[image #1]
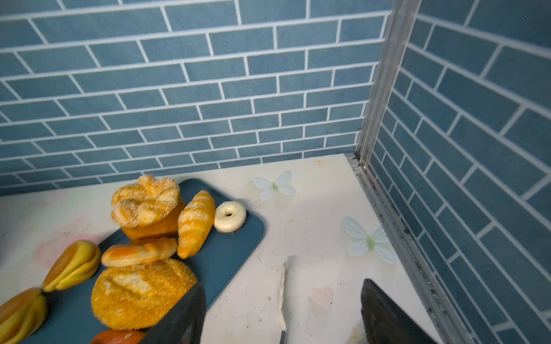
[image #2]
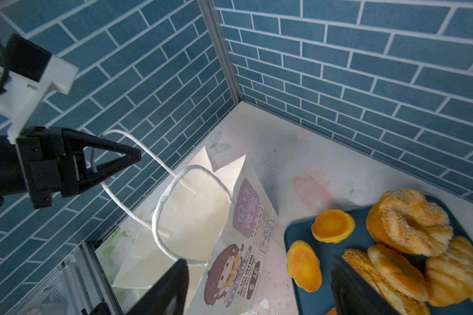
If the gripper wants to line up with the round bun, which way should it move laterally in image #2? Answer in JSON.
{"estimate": "right"}

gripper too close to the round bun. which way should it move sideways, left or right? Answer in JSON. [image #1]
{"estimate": "right"}

